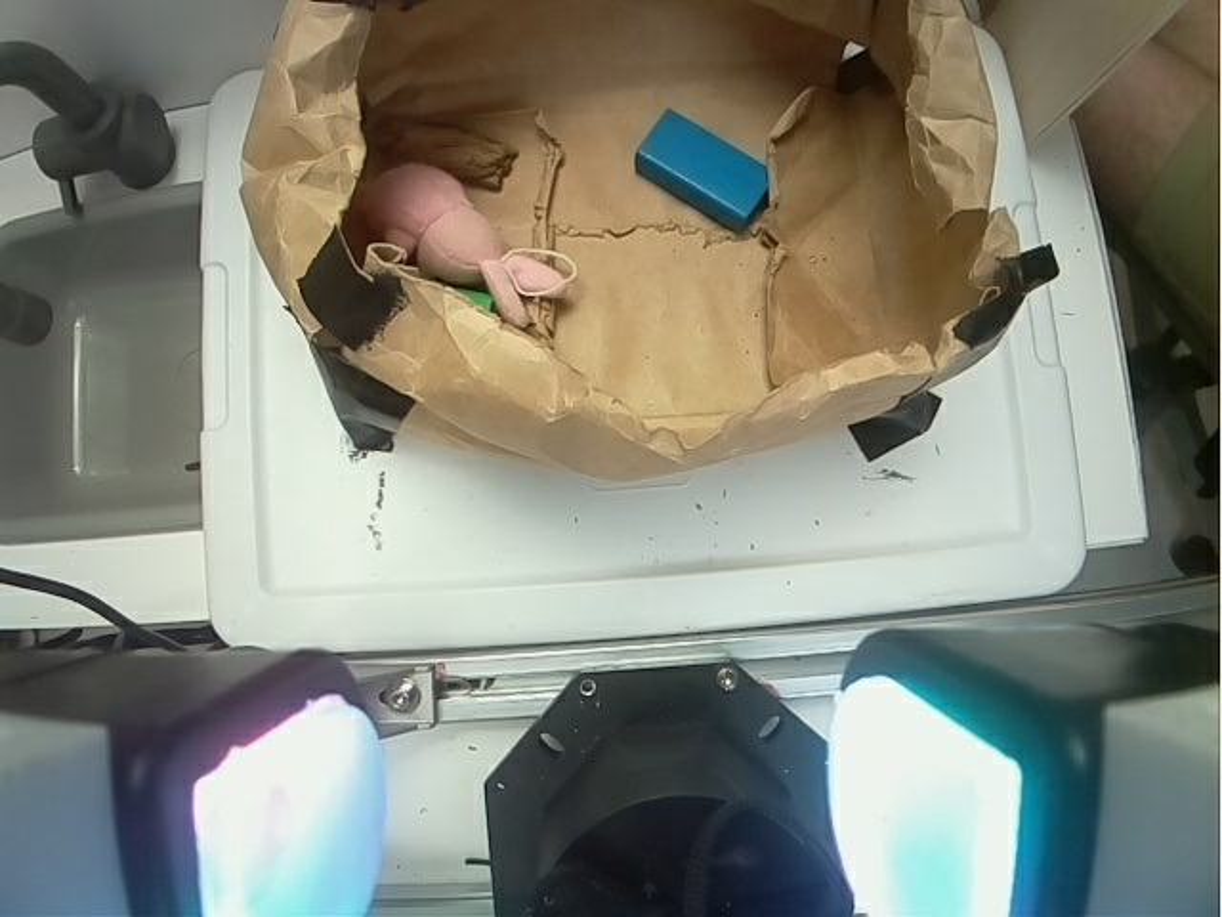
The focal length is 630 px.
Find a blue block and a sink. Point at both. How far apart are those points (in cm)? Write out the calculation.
Blue block: pixel (705, 167), depth ≈ 28.6 cm
Sink: pixel (96, 383), depth ≈ 38.3 cm
Gap across the image ≈ 37.6 cm
Depth gap = 38.3 − 28.6 = 9.7 cm
Distance = √(gap across the image² + depth gap²) = √(37.6² + 9.7²) = 38.8 cm
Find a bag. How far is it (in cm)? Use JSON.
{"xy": [575, 392], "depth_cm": 16.9}
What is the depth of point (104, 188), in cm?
32.6
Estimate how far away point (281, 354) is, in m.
0.299
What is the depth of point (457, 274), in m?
0.271
